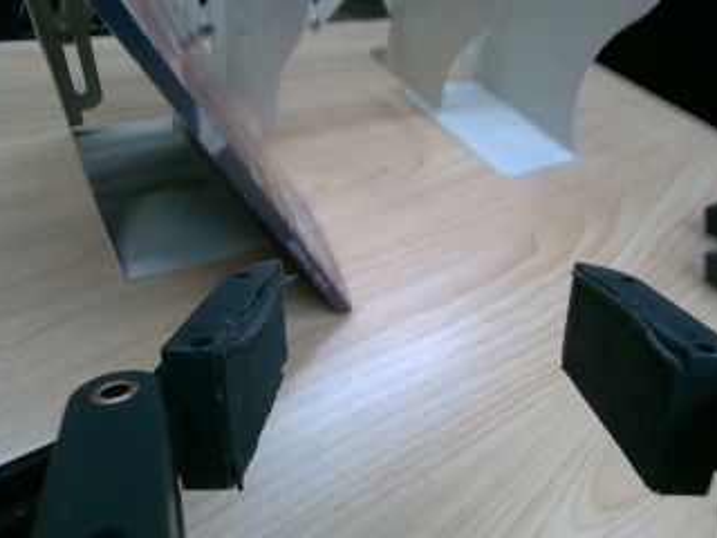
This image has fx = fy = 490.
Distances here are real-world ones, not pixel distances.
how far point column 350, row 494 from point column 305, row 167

The actual distance between point column 350, row 494 and point column 305, row 167 is close to 206 millimetres.

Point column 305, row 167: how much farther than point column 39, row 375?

The offset in depth of point column 305, row 167 relative to point column 39, row 375 is 125 millimetres.

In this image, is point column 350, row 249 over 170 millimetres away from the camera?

yep

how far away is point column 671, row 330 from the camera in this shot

Point column 671, row 330 is at a depth of 70 millimetres.

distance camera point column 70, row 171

The range from the camera to point column 70, row 171 is 277 millimetres.

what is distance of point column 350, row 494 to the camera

Along the camera's viewing axis, point column 350, row 494 is 179 millimetres out.

